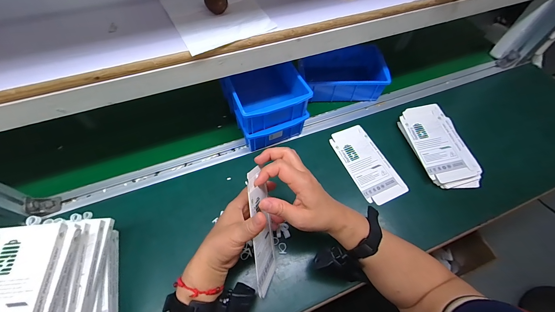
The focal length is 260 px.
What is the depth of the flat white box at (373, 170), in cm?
52.7
